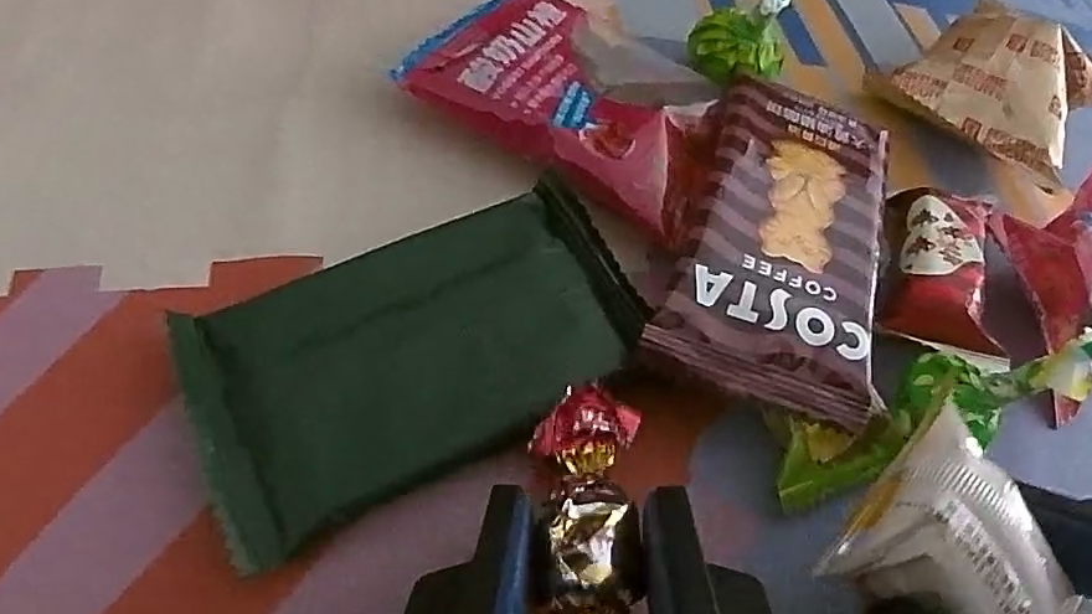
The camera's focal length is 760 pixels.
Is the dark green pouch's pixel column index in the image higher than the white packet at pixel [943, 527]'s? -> no
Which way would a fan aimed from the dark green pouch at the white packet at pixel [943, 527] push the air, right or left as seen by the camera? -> right
